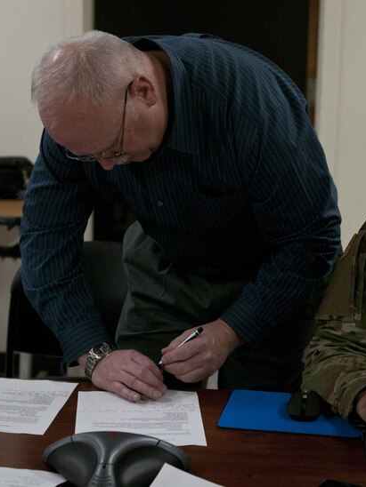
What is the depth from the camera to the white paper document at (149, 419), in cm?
130.3
